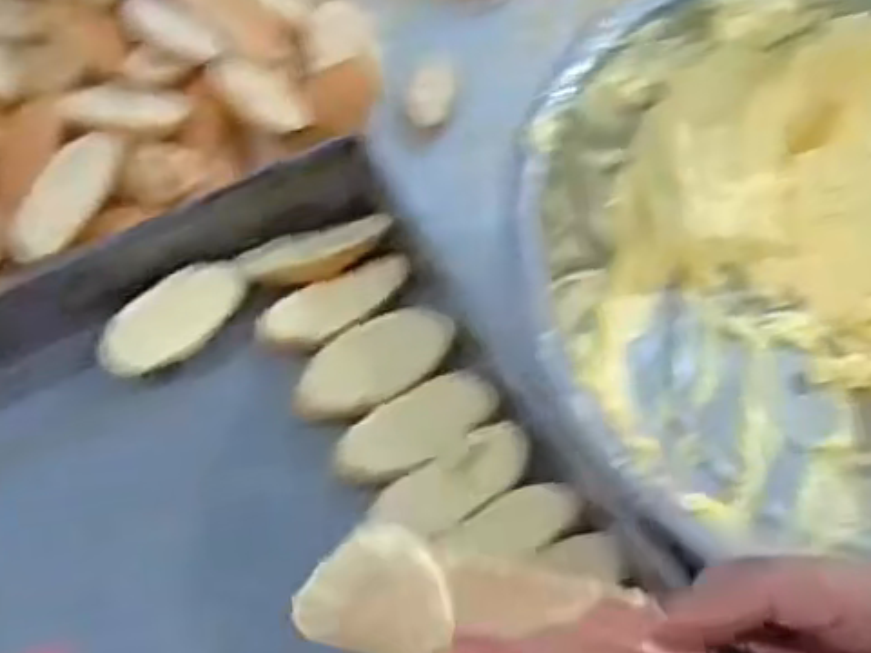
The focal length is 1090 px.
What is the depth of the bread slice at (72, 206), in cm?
62.0
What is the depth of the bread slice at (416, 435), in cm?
56.0
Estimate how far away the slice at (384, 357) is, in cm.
58.0
